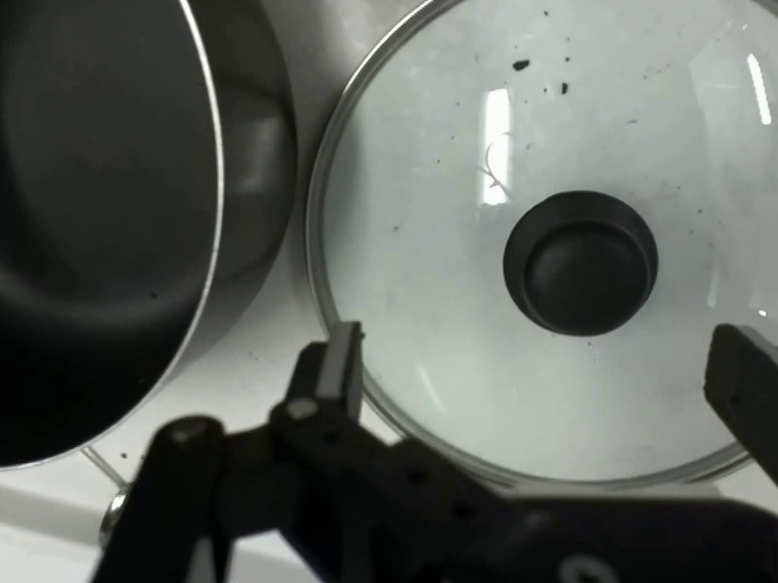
### To get to the black pot near <80, 154>, must the dark round knob move right or left in the picture?
1) right
2) left
2

### Would the dark round knob turn out narrow enough for fingers spreading to 10 cm?
1) No
2) Yes
2

### To bring the dark round knob over to the black pot near <80, 154>, does the robot need to move it down or up in the image?
1) down
2) up
2

